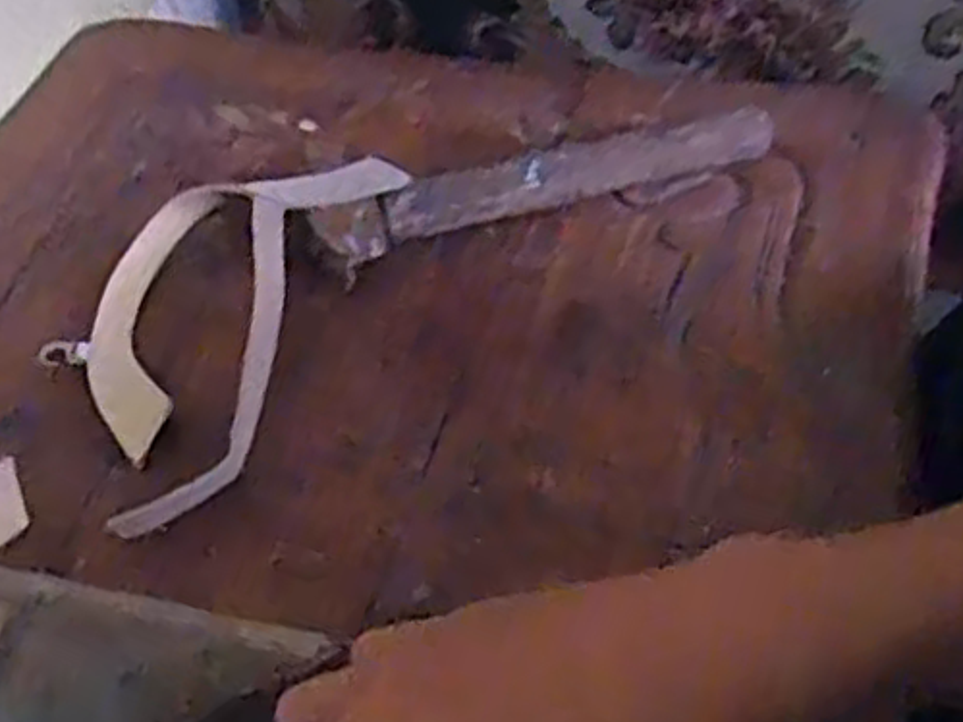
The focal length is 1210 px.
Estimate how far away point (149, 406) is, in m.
0.480
